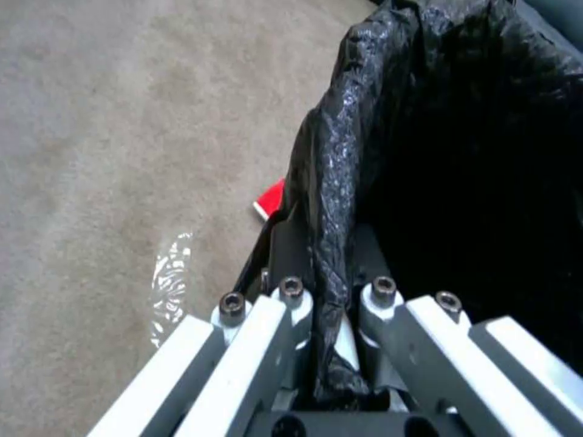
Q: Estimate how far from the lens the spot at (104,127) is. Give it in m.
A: 0.483 m
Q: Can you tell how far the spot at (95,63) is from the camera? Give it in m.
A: 0.541 m
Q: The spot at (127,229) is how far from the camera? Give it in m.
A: 0.418 m
